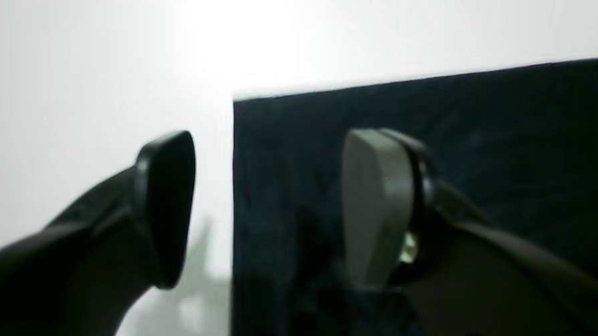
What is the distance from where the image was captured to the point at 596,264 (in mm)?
218

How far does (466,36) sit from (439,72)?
0.031 metres

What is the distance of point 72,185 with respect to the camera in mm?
248

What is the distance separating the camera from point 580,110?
24.0 centimetres

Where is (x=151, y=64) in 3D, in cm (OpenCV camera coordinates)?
(-11.1, -7.7, 27.0)

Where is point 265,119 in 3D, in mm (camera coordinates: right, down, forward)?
(-24, -33, 254)

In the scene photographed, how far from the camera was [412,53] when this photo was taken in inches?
10.04

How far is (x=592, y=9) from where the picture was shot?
0.252 meters

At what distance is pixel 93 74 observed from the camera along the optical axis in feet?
0.888

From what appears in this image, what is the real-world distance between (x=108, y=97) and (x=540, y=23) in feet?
0.998

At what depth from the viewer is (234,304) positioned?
227 millimetres

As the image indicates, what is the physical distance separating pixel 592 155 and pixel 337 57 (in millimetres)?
171

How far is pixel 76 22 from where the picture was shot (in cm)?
28.2

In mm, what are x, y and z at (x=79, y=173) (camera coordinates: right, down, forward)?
(-156, 4, 250)

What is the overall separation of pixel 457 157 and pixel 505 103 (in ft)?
0.151

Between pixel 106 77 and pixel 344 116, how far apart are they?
0.179 m

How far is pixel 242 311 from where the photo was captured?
225 mm

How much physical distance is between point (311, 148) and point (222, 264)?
0.097 meters
